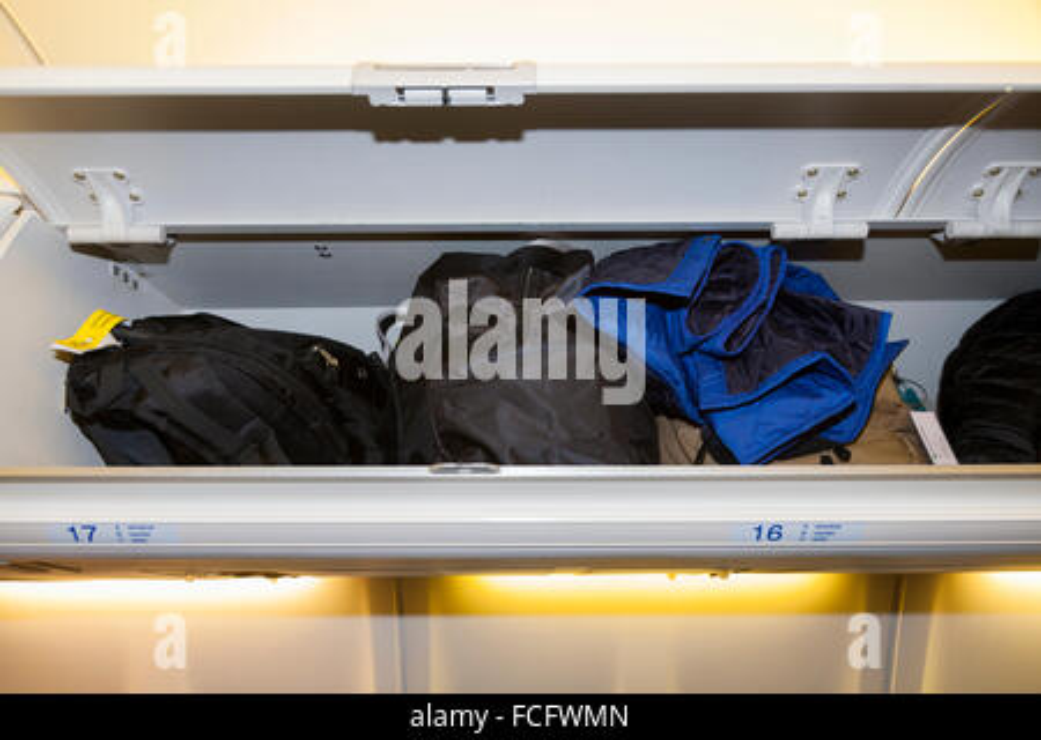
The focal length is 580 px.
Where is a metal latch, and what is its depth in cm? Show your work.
Location: (445, 84)
Edges: (355, 84), (533, 84)
Size in pixels = 533 - 355 = 178 px
Physical size ≈ 17.9 cm
Distance from the camera = focal length × physical size / size in pixels = 580 × 17.9 / 178 = 58.3 cm
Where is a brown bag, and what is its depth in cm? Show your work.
Location: (866, 447)
Edges: (660, 445), (917, 433)
Size in pixels = √((917 - 660)² + (445 - 433)²) = 257 px
Physical size ≈ 34.6 cm
Distance from the camera = focal length × physical size / size in pixels = 580 × 34.6 / 257 = 78.1 cm
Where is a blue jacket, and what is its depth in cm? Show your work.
Location: (750, 343)
Edges: (597, 264), (870, 405)
Size in pixels = √((870 - 597)² + (405 - 264)²) = 307 px
Physical size ≈ 38.9 cm
Distance from the camera = focal length × physical size / size in pixels = 580 × 38.9 / 307 = 73.5 cm
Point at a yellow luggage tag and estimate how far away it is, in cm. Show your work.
Location: (91, 334)
Edges: (52, 348), (121, 317)
Size in pixels = √((121 - 52)² + (348 - 317)²) = 76 px
Physical size ≈ 9.6 cm
Distance from the camera = focal length × physical size / size in pixels = 580 × 9.6 / 76 = 73.3 cm
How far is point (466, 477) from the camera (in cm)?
59.8
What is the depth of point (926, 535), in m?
0.603
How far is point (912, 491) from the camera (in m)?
0.609
